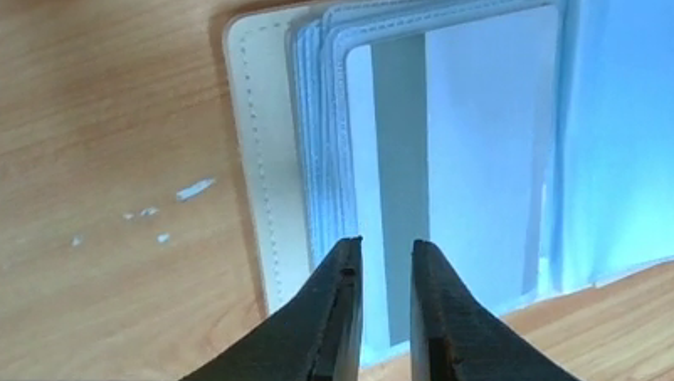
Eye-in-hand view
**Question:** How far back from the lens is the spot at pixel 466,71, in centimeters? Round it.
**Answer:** I'd say 16 cm.

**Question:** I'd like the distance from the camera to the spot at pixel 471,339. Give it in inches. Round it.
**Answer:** The spot at pixel 471,339 sits about 4 in away.

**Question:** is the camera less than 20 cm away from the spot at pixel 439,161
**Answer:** yes

